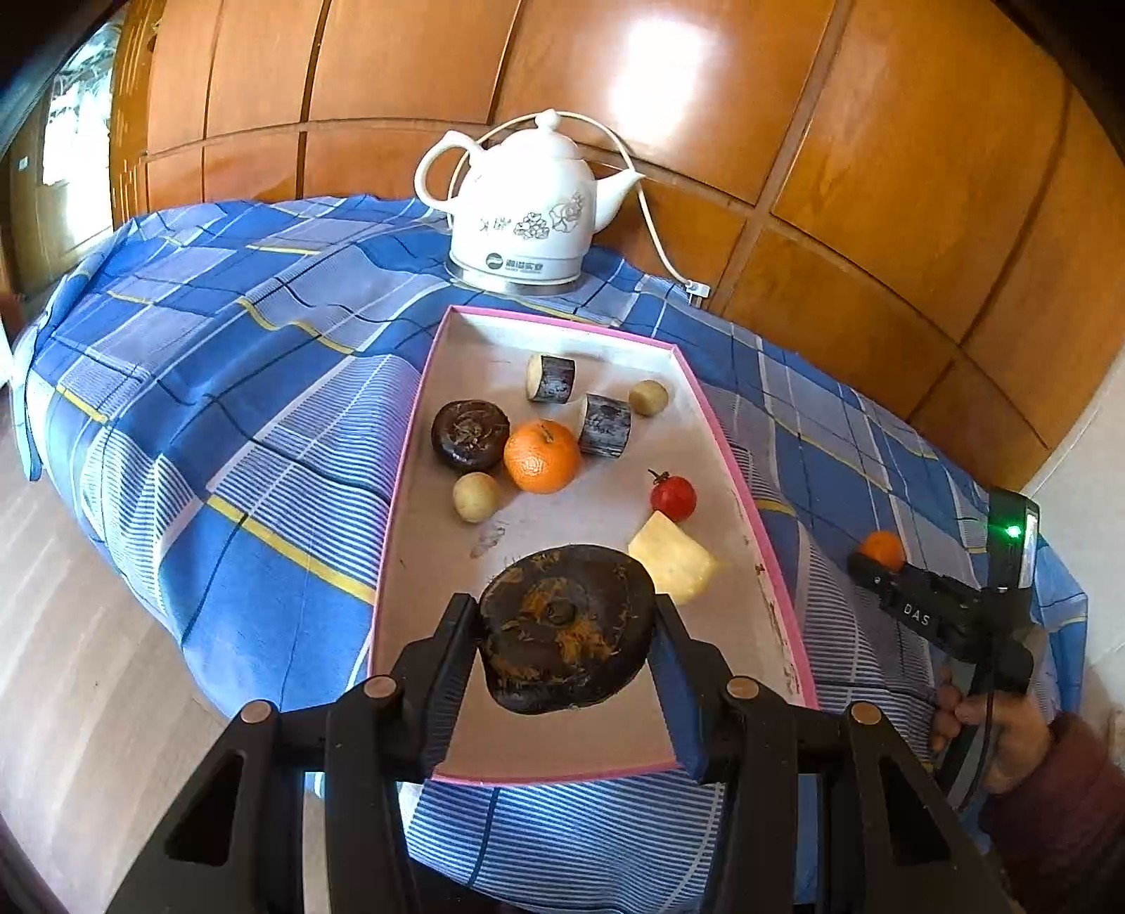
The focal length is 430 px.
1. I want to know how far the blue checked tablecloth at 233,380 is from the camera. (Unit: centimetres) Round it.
~22cm
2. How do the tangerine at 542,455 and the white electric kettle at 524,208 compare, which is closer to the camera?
the tangerine
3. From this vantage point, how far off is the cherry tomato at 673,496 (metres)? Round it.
~0.23m
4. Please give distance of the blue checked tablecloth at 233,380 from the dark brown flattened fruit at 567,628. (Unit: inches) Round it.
~11in
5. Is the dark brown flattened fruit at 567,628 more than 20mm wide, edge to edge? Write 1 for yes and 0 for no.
1
